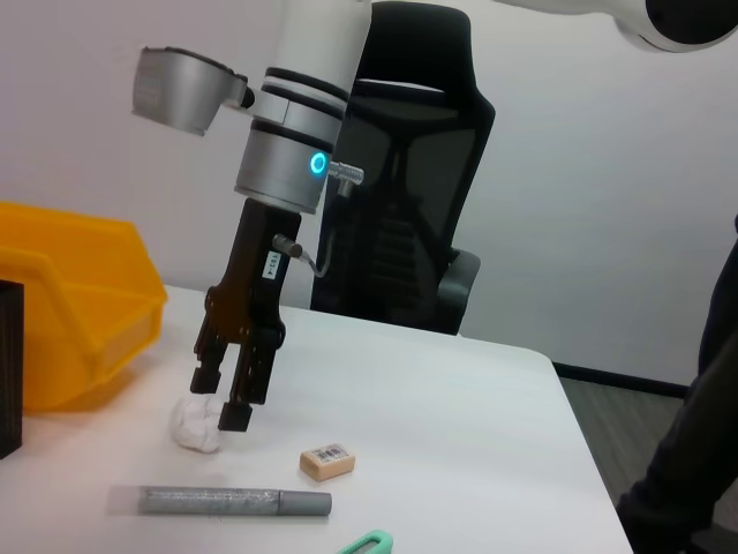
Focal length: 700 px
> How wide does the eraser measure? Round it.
~2 cm
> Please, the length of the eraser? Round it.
~4 cm
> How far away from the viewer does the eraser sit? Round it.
~47 cm
